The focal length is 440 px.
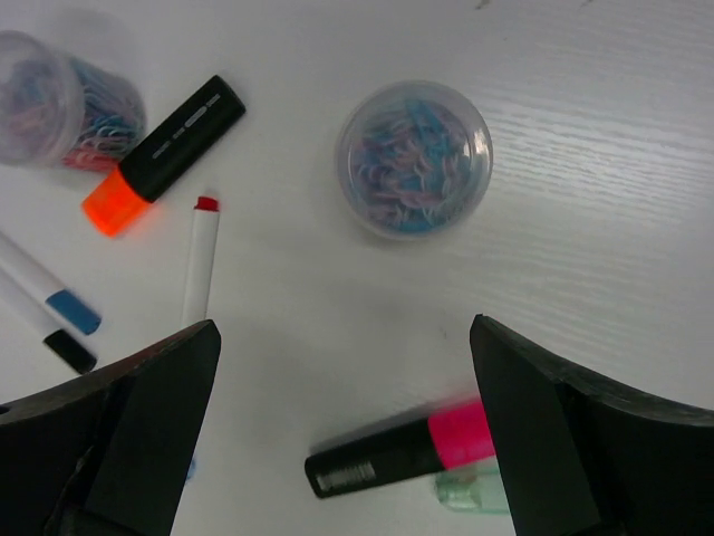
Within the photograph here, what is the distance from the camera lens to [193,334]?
0.128m

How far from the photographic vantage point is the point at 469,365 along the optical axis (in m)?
0.217

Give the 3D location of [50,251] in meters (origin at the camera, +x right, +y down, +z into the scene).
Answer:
(-0.184, -0.012, 0.260)

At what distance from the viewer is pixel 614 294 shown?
200 millimetres

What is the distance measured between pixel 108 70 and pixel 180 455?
0.717ft

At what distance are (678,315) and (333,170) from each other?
17.3cm

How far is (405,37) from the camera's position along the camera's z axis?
0.205m

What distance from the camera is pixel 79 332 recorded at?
0.262 meters

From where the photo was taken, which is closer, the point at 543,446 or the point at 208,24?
the point at 543,446

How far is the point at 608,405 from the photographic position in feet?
0.243

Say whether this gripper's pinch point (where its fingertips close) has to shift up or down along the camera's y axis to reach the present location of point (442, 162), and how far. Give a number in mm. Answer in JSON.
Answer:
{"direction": "up", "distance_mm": 60}

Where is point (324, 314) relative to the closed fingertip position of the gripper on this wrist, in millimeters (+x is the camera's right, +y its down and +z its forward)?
(-13, 3, 80)

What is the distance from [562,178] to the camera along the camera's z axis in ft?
0.652

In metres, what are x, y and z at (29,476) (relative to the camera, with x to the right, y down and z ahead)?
(-0.049, 0.031, 0.065)

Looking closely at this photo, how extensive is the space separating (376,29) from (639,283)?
169mm

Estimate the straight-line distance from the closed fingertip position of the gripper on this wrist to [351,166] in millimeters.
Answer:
64

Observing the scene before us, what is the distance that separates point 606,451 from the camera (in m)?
0.068

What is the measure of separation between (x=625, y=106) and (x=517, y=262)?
3.21 inches

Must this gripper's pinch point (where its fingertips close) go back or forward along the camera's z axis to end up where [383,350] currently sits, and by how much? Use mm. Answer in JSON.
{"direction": "forward", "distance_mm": 76}

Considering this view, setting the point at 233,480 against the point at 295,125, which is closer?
the point at 295,125

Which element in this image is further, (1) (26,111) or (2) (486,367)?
(1) (26,111)

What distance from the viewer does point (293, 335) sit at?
23.4cm

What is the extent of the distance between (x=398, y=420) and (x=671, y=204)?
0.162 metres

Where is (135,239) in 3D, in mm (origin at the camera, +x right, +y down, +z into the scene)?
(-126, -18, 247)

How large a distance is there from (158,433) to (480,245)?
0.157 metres

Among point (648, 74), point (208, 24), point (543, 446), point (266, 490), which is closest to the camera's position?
point (543, 446)

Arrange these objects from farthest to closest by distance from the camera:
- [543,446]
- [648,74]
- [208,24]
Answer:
[208,24] → [648,74] → [543,446]
